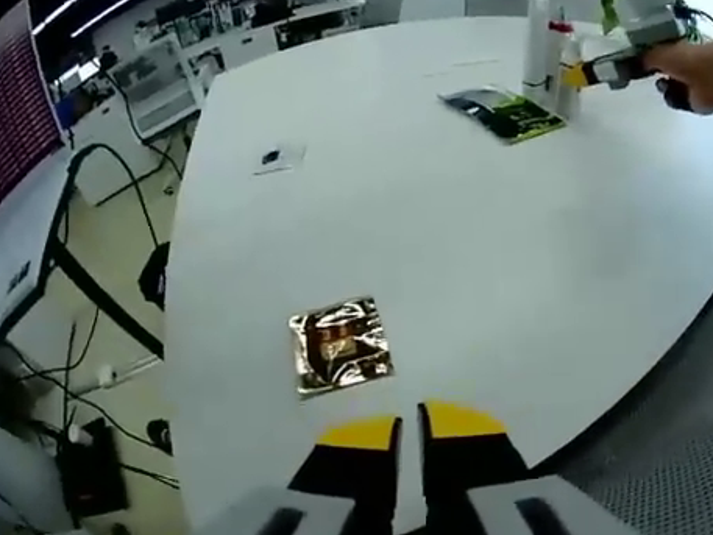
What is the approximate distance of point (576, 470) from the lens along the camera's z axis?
13.2 centimetres

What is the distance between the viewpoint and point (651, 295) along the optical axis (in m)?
0.180

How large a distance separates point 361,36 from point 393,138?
72.8cm

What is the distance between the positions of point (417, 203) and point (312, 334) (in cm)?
15.0

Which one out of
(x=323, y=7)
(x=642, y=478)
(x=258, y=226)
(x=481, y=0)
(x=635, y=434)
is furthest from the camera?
(x=481, y=0)

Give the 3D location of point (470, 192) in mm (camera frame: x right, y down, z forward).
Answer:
(105, -70, 289)

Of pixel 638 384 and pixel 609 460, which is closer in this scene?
pixel 609 460

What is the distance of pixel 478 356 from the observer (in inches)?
7.61

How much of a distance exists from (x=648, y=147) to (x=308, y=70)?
68.8 centimetres

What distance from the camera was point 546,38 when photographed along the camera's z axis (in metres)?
0.302

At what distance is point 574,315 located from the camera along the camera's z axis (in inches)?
7.54

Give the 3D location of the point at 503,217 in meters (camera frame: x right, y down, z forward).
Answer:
(0.126, -0.043, 0.262)

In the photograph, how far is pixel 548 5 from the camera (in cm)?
27.2

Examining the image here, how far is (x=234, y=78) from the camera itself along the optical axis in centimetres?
77.1

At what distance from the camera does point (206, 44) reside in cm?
201.9

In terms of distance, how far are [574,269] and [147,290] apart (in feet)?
3.597

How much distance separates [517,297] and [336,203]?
0.187 meters

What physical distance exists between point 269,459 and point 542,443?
165 mm

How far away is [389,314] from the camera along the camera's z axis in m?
0.228

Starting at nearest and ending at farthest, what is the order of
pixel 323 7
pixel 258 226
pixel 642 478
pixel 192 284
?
pixel 642 478 → pixel 192 284 → pixel 258 226 → pixel 323 7

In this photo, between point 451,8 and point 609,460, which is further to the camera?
point 451,8

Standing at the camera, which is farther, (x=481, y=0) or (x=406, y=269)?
(x=481, y=0)

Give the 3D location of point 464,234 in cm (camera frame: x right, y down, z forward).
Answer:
(8.8, -2.7, 25.9)
